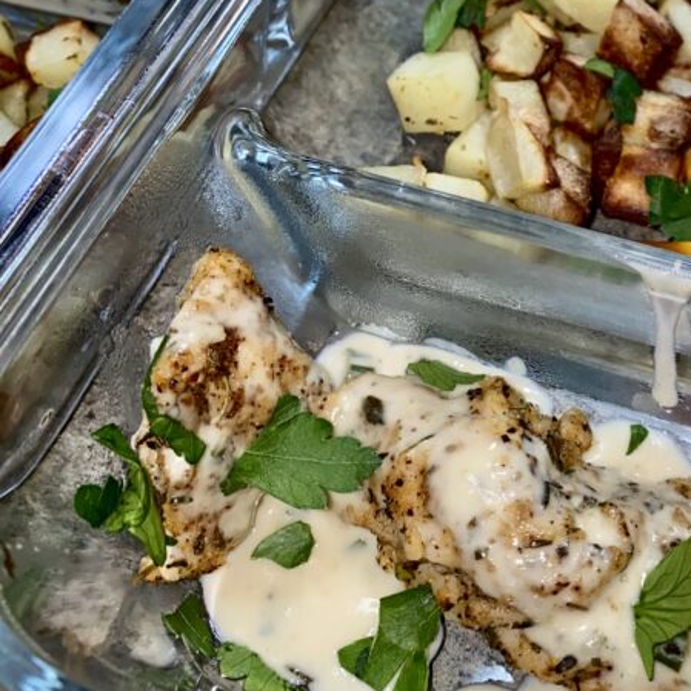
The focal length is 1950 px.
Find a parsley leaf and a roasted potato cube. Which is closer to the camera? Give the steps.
Parsley leaf: pixel (302, 459), depth ≈ 30.9 cm
Roasted potato cube: pixel (516, 156), depth ≈ 35.2 cm
Compare the depths: 30.9 < 35.2
Closer: parsley leaf
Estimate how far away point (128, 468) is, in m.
0.300
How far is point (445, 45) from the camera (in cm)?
37.7
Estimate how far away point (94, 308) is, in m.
0.311
